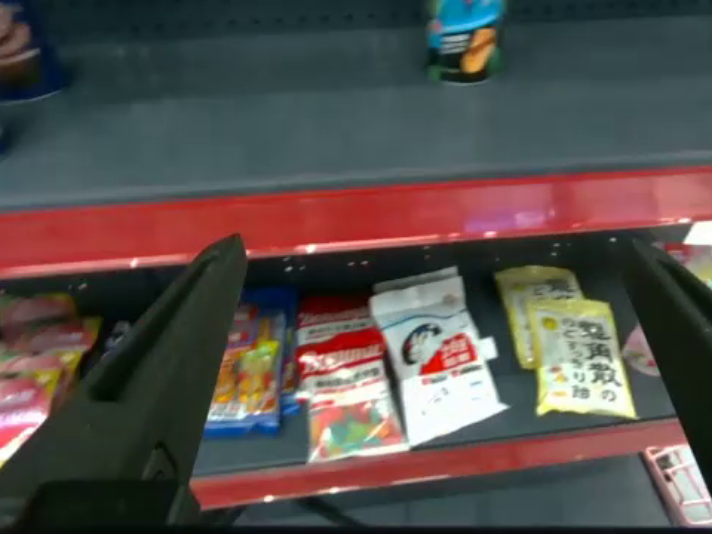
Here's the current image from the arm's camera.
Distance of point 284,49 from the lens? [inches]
19.9 in
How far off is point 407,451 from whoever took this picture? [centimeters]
61.3 cm
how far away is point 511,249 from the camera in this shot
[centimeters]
78.6 cm
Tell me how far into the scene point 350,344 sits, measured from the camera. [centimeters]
68.3 cm
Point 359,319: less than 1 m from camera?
yes
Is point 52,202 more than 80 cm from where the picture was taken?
no
